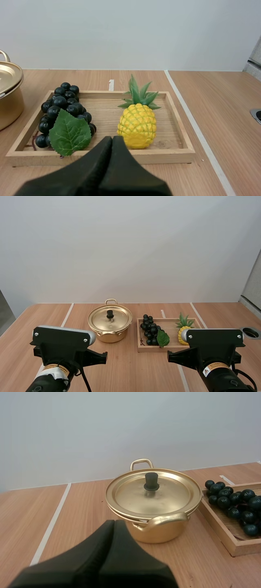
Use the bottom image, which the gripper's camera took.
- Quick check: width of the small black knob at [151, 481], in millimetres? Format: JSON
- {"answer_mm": 20}
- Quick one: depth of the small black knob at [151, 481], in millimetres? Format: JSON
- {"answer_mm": 273}
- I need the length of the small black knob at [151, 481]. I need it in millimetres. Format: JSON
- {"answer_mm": 32}
